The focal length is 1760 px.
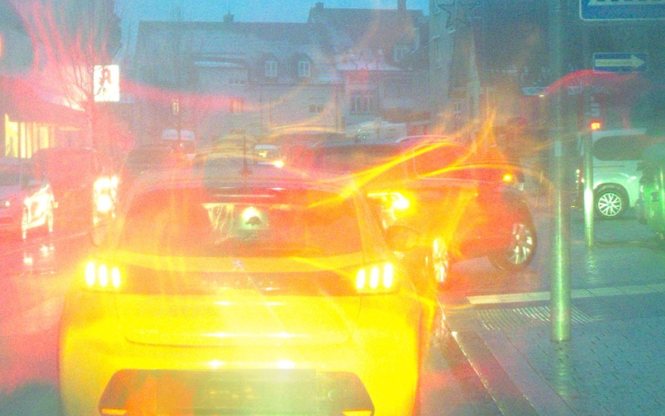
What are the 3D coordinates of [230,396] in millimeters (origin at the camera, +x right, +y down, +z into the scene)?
(-442, 814, 7640)

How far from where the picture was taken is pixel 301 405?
7606mm

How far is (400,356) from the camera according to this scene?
25.5ft

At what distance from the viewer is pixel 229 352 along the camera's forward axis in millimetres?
7706

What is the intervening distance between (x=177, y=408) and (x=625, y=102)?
18857 millimetres

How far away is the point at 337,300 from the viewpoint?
25.3 feet

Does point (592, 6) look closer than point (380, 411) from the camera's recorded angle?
No

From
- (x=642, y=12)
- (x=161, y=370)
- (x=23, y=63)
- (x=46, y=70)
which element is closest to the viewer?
(x=161, y=370)

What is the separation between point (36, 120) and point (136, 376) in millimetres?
41850

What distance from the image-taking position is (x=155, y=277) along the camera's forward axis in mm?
7746

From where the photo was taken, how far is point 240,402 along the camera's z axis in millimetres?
7654

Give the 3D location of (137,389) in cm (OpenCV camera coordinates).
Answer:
(-85, 78, 765)

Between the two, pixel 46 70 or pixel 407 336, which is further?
pixel 46 70

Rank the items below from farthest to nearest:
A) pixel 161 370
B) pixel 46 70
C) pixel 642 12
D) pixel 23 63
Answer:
1. pixel 46 70
2. pixel 23 63
3. pixel 642 12
4. pixel 161 370

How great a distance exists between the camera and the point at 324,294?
25.2ft

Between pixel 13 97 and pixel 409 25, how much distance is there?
117 ft

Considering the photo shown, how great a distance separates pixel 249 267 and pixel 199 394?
23.1 inches

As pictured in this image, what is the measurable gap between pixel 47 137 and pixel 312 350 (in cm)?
4608

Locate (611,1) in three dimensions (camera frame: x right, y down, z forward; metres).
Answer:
(2.10, -1.54, 13.27)

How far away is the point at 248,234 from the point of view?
315 inches

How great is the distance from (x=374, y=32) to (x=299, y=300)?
595cm

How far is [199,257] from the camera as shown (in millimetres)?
7699
